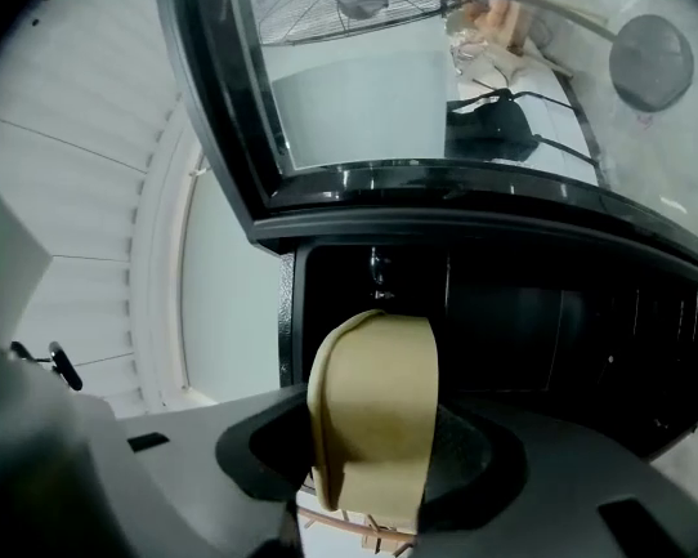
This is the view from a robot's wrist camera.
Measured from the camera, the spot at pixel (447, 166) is 102 mm away.
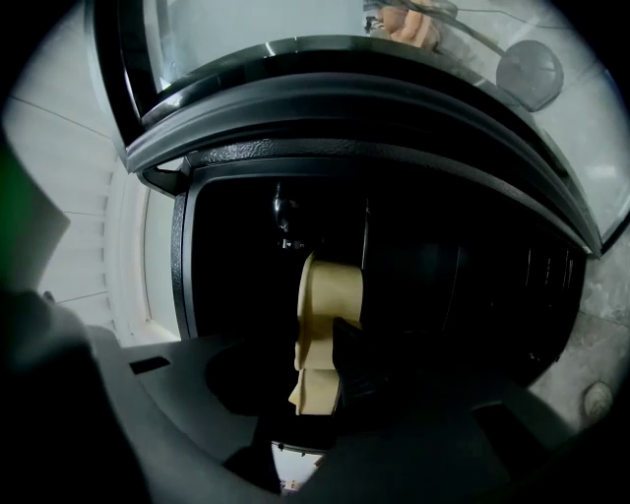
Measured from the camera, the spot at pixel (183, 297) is 108 mm away.
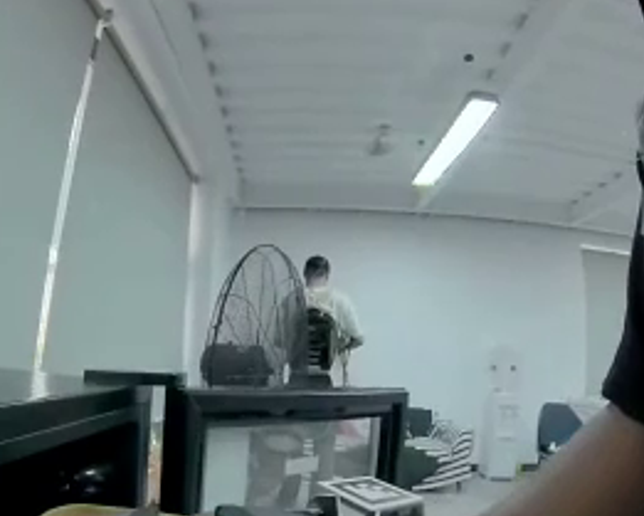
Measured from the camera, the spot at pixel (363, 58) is 2333 mm away.
